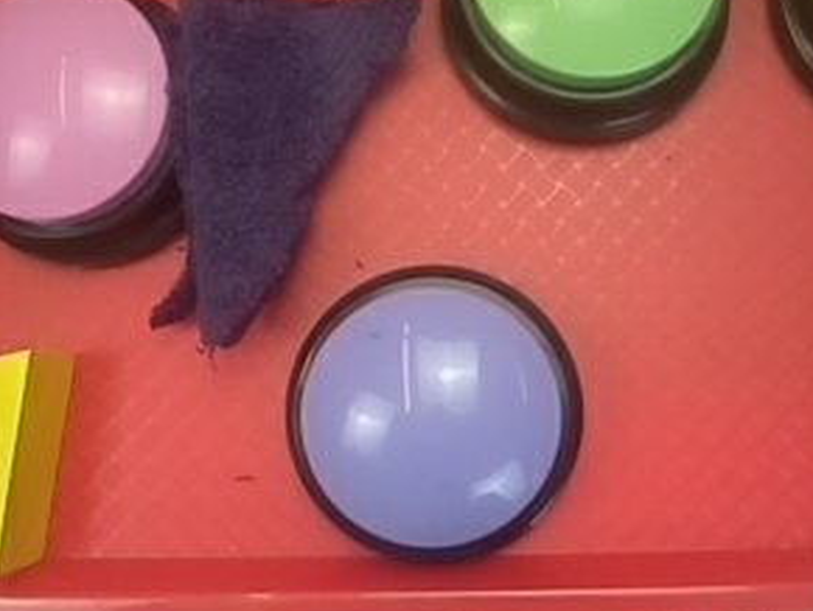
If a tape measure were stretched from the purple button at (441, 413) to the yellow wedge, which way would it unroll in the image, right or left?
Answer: left
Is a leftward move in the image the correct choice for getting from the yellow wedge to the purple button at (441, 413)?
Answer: no
